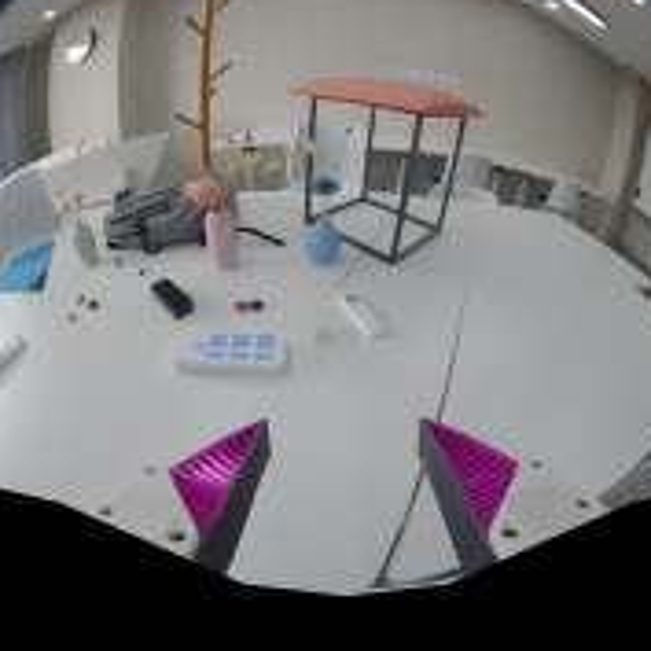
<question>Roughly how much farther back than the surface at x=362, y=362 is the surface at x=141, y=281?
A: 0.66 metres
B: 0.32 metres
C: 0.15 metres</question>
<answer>C</answer>
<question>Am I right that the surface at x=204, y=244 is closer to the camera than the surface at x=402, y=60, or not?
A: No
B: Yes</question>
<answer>B</answer>
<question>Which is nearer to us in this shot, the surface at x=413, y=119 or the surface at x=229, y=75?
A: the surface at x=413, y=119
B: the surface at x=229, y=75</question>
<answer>B</answer>
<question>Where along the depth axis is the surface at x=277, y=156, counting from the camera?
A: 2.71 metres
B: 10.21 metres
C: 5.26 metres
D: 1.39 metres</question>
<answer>A</answer>
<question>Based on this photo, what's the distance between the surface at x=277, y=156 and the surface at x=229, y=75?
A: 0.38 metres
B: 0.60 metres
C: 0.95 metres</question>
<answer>C</answer>
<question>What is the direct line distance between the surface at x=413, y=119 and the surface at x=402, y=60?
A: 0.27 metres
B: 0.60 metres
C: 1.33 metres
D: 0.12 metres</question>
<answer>B</answer>
